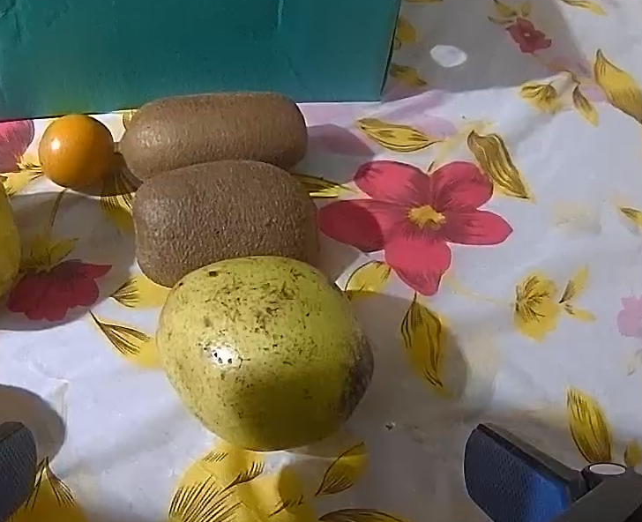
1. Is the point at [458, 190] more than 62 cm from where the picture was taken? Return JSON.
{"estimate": false}
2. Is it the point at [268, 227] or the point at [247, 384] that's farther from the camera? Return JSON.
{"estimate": "point at [268, 227]"}
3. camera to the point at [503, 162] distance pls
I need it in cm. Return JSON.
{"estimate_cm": 29.5}
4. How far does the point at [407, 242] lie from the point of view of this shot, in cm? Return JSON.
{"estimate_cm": 26.2}
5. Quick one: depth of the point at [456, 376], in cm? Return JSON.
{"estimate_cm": 23.2}
